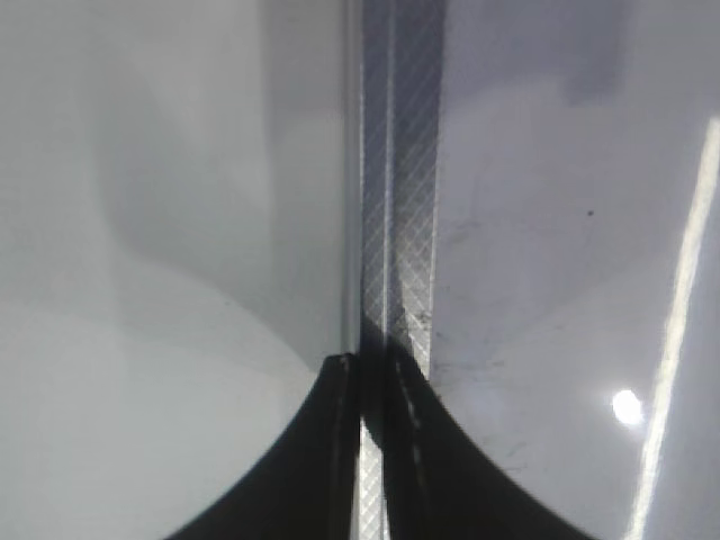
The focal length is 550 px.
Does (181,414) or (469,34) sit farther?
(181,414)

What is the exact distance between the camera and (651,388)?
0.463 ft

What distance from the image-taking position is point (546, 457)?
5.62 inches

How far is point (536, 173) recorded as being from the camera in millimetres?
121

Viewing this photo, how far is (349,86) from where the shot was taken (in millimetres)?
109

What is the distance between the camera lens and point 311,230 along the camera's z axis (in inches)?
4.71

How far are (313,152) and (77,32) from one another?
4.7cm

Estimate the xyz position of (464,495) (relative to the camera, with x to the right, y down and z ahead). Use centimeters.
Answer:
(1.3, 3.0, 7.0)

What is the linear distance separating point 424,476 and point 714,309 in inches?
4.04

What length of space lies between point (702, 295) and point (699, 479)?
0.057 metres

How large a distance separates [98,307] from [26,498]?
51 millimetres

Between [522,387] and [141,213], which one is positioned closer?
[141,213]

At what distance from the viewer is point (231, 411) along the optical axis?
0.429ft

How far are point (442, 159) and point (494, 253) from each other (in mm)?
25

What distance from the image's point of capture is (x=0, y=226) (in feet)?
0.352

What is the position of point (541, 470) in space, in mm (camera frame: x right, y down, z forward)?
(47, 57, 144)

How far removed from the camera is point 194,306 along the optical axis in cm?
12.0

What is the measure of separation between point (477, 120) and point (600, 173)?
0.033 m

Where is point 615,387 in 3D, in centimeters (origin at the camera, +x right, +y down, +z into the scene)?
(6.4, 3.4, 14.0)

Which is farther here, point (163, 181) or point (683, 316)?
point (683, 316)

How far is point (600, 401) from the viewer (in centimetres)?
14.0
